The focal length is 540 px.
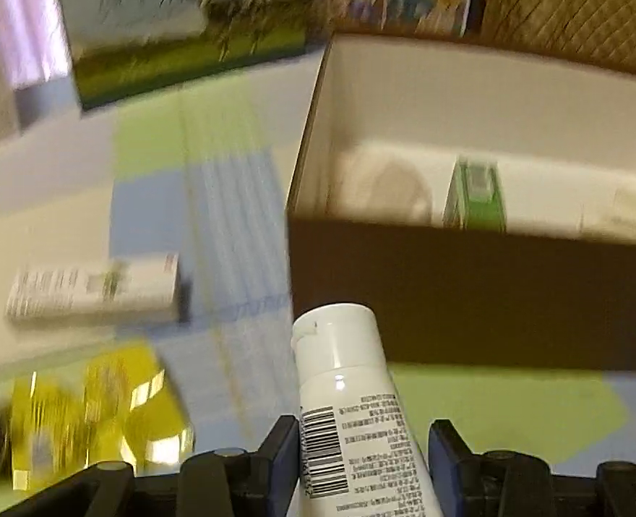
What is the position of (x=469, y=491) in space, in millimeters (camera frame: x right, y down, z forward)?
(29, 45, 96)

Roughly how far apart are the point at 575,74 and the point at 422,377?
0.300m

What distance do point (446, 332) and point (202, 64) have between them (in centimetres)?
43.4

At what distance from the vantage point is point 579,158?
0.474 meters

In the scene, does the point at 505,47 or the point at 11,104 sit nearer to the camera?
the point at 505,47

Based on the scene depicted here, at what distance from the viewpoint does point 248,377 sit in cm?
32.2

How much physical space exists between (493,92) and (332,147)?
150 mm

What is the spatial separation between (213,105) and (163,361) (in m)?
0.314

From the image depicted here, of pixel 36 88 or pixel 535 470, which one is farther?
pixel 36 88

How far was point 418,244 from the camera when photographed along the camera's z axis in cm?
25.0

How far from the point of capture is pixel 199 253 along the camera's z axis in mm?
397

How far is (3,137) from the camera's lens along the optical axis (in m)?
0.516

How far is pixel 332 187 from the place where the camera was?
382 mm

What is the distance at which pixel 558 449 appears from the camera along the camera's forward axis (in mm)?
280

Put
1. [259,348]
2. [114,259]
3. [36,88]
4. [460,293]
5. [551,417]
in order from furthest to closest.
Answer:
[36,88], [114,259], [259,348], [551,417], [460,293]

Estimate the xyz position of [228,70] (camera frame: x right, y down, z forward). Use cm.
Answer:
(-10.7, -21.8, 59.7)

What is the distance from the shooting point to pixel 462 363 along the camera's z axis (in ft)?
1.040
